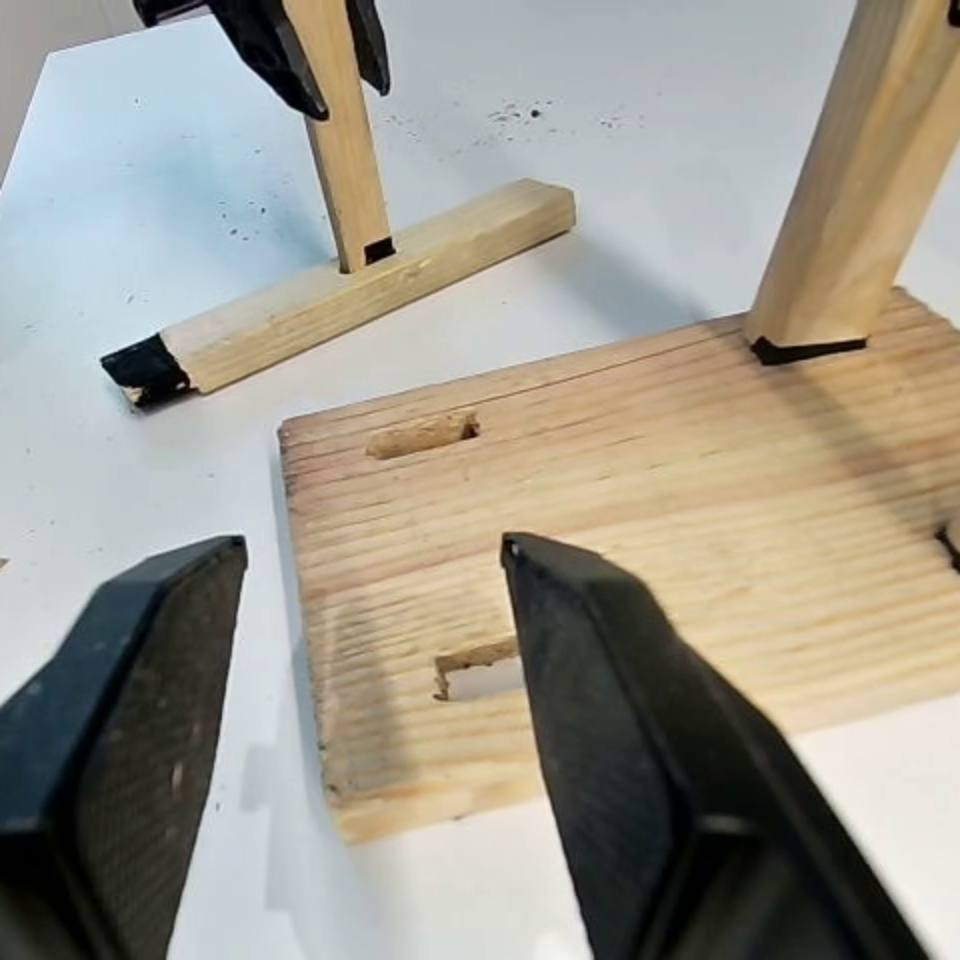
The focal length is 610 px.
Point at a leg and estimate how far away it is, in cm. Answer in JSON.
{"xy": [911, 75], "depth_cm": 15.1}
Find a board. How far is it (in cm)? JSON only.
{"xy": [777, 499], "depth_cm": 16.8}
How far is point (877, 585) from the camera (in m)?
0.149
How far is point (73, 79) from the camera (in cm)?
59.6
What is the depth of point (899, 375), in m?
0.191
